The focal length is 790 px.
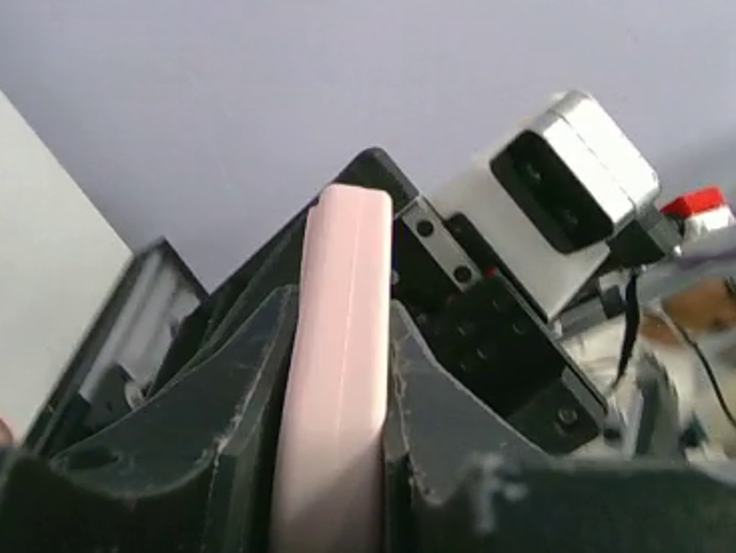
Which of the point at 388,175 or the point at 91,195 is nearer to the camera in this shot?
the point at 388,175

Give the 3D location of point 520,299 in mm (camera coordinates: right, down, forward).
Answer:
(49, 7, 257)

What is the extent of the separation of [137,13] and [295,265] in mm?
588

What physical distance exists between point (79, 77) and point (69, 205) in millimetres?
131

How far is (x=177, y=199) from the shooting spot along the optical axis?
83.5cm

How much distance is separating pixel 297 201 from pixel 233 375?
0.76 metres

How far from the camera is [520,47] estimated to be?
78.9 centimetres

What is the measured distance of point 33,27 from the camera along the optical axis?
0.73 meters

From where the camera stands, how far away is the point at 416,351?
0.378 feet

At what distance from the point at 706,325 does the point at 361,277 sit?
2.701 feet

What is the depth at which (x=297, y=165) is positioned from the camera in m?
0.83

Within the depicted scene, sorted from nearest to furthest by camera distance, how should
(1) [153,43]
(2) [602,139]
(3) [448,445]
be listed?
(3) [448,445], (2) [602,139], (1) [153,43]

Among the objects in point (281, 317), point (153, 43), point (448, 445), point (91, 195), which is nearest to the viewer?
point (448, 445)

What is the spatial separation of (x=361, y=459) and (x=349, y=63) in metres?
0.73

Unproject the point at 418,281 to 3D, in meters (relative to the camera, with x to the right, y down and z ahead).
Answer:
(0.017, 0.001, 0.267)

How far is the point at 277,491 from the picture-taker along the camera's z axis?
9.0cm

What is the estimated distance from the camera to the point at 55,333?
634 millimetres

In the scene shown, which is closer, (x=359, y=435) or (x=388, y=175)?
(x=359, y=435)

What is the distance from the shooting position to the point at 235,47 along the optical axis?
2.497ft

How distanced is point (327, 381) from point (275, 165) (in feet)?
2.45

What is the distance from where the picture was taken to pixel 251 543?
86mm

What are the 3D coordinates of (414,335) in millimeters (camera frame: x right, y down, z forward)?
(7, 9, 123)
